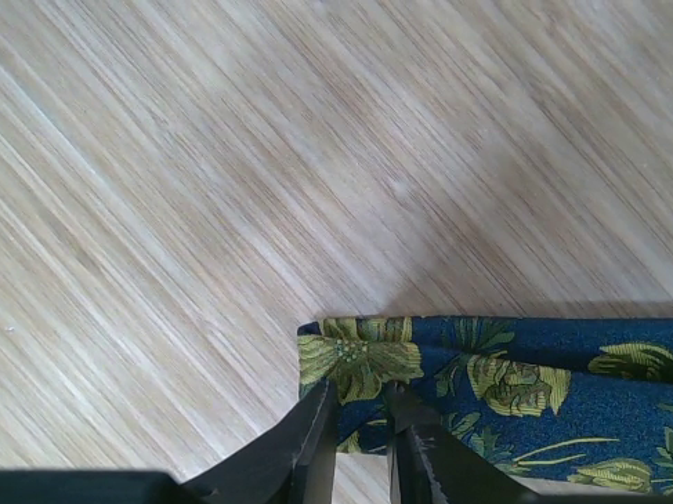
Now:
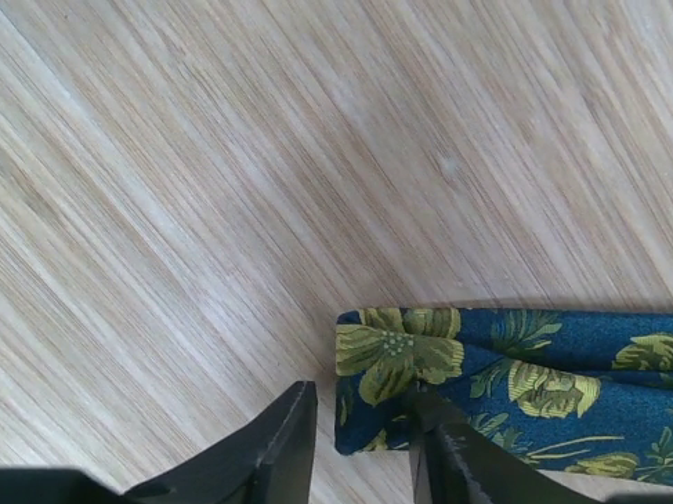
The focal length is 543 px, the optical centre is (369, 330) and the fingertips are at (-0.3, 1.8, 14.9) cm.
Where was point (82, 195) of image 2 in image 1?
[112, 250]
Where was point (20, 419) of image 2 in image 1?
[95, 431]
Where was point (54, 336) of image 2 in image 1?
[110, 365]
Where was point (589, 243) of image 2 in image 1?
[562, 250]
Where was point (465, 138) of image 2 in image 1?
[412, 159]
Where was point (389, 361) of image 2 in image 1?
[345, 367]
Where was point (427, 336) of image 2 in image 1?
[382, 341]
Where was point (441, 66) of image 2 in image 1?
[378, 93]
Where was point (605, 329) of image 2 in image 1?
[567, 338]
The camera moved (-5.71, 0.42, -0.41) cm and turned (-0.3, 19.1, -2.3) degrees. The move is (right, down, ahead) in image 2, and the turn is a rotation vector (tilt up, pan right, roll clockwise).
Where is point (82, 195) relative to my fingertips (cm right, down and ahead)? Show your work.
Same point in image 1: (112, 250)
Lens distortion: small
Without the rotation = (112, 250) rotated by (0.3, -19.1, 2.3) degrees = (-159, 208)
Parallax in x = -159 − 82 = -241 px
Pixels from centre = -159 − 369 = -528 px
Depth = (focal length × move right − pixels from centre × move ahead) / parallax = (543 × (-5.71) − (-528) × (-0.41)) / (-241) = (-3100.53 − 216.48) / (-241) = -3317.01 / (-241) = 13.8 cm
Right of the camera = (x − centre x) × depth / focal length = (82 − 369) × 13.8 / 543 = -7.3 cm
Down from the camera = (y − centre y) × depth / focal length = (195 − 330) × 13.8 / 543 = -3.4 cm
From the fingertips = (right, down, depth) − fingertips = (-7.3, -3.4, 13.8) − (-0.3, 1.8, 14.9) = (-7.0, -5.2, -1.1) cm
Between the fingers? no
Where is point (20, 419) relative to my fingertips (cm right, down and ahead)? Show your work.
Same point in image 1: (95, 431)
Lens distortion: small
Without the rotation = (95, 431) rotated by (0.3, -19.1, 2.3) degrees = (-196, 438)
Parallax in x = -196 − 20 = -216 px
Pixels from centre = -196 − 369 = -565 px
Depth = (focal length × move right − pixels from centre × move ahead) / parallax = (543 × (-5.71) − (-565) × (-0.41)) / (-216) = (-3100.53 − 231.65) / (-216) = -3332.18 / (-216) = 15.4 cm
Right of the camera = (x − centre x) × depth / focal length = (20 − 369) × 15.4 / 543 = -9.9 cm
Down from the camera = (y − centre y) × depth / focal length = (419 − 330) × 15.4 / 543 = 2.5 cm
From the fingertips = (right, down, depth) − fingertips = (-9.9, 2.5, 15.4) − (-0.3, 1.8, 14.9) = (-9.6, 0.7, 0.5) cm
Between the fingers? no
